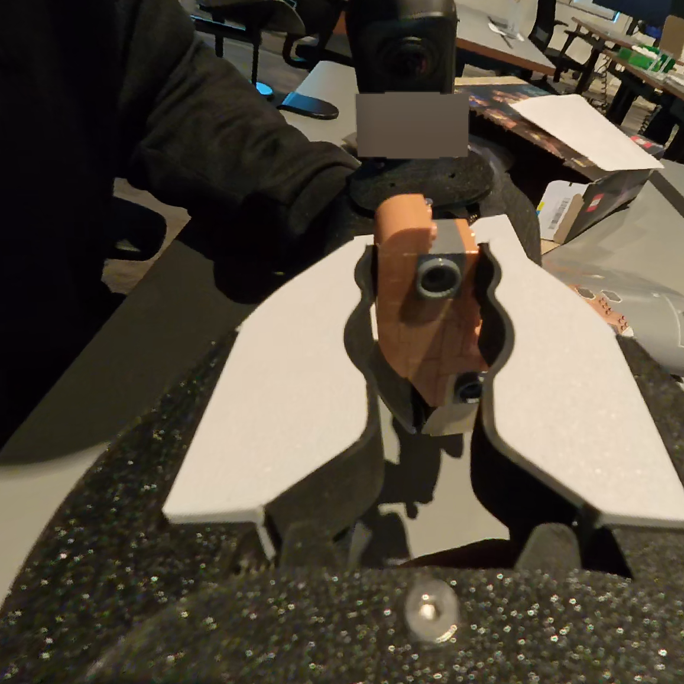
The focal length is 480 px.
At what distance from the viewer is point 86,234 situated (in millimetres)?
284

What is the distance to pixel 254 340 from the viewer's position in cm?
9.6

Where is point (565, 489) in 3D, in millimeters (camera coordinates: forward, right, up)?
(64, 31, -20)

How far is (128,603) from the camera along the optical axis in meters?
0.06

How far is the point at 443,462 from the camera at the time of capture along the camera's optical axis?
0.839 ft

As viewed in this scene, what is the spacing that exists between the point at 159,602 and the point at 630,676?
0.05 metres

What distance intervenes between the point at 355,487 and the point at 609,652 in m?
0.04

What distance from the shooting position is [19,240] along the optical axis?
23.7 cm

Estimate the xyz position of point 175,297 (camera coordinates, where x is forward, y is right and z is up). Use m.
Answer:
(0.314, -0.096, 0.030)

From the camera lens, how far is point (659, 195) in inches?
24.62

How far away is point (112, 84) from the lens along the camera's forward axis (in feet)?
0.87

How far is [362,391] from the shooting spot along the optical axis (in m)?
0.08

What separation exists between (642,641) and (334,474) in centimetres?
4.1

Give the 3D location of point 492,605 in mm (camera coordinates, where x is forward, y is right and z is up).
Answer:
(52, 17, -27)

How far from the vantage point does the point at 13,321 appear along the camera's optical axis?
9.71 inches
